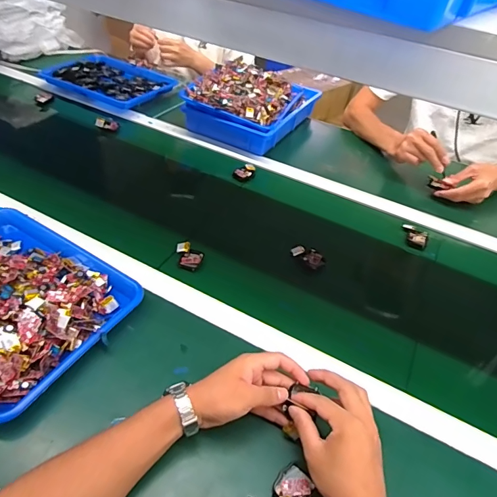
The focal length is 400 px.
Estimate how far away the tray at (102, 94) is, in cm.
111.9
